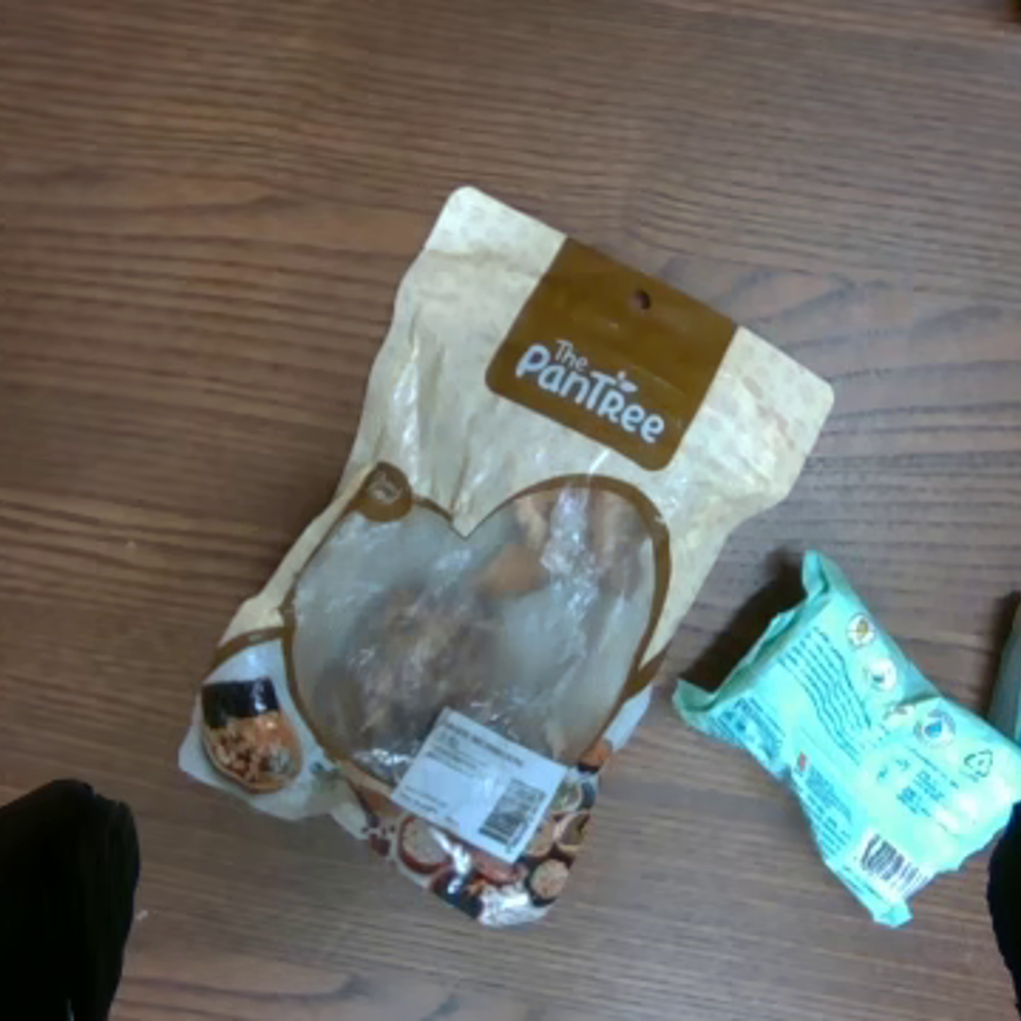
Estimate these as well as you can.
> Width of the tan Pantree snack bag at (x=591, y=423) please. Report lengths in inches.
Close to 5 in.
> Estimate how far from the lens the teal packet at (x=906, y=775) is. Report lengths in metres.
0.31 m from the camera.
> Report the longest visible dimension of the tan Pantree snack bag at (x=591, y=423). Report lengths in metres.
I make the tan Pantree snack bag at (x=591, y=423) about 0.22 m.
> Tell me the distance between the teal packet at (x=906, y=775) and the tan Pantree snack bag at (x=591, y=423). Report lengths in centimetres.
It comes to 16 cm.
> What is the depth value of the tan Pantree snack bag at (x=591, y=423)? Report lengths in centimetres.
31 cm or so.
